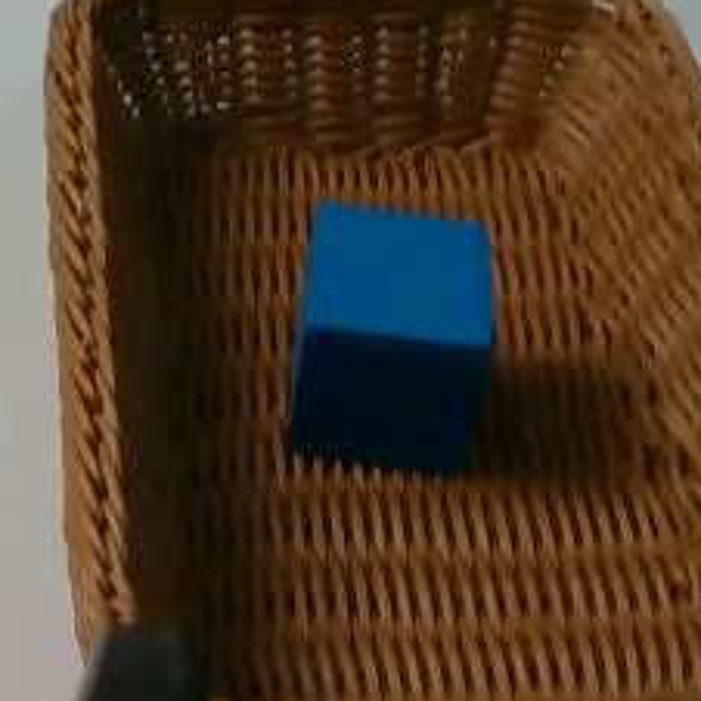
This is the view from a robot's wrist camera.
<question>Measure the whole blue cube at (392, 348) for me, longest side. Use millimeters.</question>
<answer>Around 70 millimeters.</answer>
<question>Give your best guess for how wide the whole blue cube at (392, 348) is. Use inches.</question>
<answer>Around 2.0 inches.</answer>
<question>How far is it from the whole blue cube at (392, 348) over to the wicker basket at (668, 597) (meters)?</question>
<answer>Around 0.099 meters.</answer>
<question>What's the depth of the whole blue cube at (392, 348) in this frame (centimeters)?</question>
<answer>Around 50.3 centimeters.</answer>
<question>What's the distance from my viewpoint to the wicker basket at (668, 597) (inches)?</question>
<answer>Around 20.0 inches.</answer>
